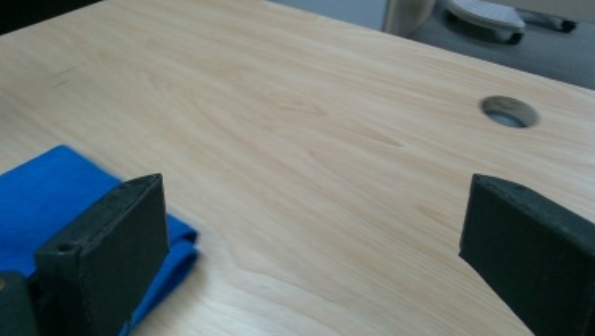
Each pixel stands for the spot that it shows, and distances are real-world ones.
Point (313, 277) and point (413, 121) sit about 17.6 centimetres from each other.
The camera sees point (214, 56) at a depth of 38.8 centimetres.
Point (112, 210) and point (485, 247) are 8.8 centimetres apart.
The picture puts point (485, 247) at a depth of 8.8 centimetres.
